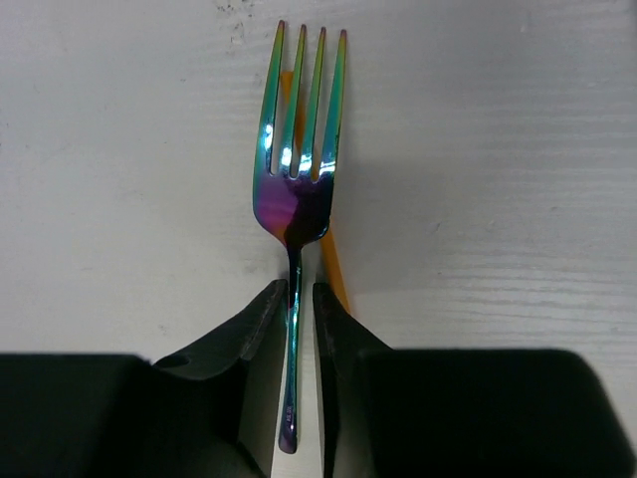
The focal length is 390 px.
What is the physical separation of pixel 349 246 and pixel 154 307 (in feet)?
0.303

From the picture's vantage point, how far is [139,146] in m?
0.126

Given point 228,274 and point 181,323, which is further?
point 181,323

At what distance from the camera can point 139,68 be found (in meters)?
0.112

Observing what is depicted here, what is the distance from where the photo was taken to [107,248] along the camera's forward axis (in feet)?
0.504

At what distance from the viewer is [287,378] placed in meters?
0.174

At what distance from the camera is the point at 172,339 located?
0.179m

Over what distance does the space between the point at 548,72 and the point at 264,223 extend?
86mm

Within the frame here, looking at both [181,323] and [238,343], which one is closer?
[238,343]

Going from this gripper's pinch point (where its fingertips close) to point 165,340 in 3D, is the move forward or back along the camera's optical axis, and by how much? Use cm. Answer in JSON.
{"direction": "forward", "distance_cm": 3.1}

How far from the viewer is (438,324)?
0.148 m

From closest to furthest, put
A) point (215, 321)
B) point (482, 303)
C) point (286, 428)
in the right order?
point (482, 303) < point (215, 321) < point (286, 428)

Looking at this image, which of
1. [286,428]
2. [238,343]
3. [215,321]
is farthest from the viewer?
[286,428]

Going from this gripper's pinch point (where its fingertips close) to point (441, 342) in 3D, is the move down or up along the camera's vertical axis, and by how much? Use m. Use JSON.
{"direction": "down", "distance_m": 0.021}

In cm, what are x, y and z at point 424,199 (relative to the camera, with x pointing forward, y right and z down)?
(12.1, 3.4, -1.4)

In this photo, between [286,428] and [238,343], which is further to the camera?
[286,428]

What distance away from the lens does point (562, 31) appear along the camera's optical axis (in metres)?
0.091

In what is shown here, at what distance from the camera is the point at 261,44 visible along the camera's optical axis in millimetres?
103

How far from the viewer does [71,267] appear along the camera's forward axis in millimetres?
163

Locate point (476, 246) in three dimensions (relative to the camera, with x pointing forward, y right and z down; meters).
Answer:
(0.127, 0.053, 0.000)

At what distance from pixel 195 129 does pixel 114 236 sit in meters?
0.060

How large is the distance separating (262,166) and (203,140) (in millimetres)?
23

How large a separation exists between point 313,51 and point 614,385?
0.548 ft

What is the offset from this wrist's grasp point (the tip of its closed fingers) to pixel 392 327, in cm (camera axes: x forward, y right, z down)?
(0.3, 3.6, 1.5)

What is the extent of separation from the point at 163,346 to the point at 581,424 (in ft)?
0.596

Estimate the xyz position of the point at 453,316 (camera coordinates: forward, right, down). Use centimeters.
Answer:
(14.5, 5.2, 2.6)

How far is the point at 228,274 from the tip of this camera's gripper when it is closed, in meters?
0.028
